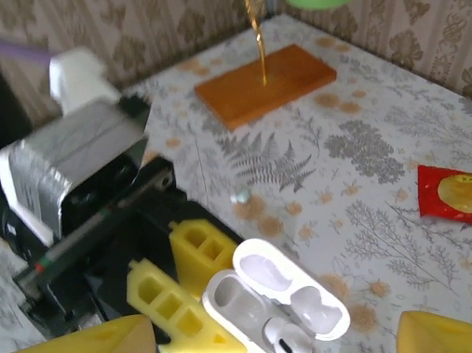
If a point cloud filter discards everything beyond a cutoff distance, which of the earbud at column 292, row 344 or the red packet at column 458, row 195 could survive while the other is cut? the earbud
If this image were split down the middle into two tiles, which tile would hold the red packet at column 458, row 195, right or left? right
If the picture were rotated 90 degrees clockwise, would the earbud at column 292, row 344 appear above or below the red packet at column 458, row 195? above
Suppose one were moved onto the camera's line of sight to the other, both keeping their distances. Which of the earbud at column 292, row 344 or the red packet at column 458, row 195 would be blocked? the red packet
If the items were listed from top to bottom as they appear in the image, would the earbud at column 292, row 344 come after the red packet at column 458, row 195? yes
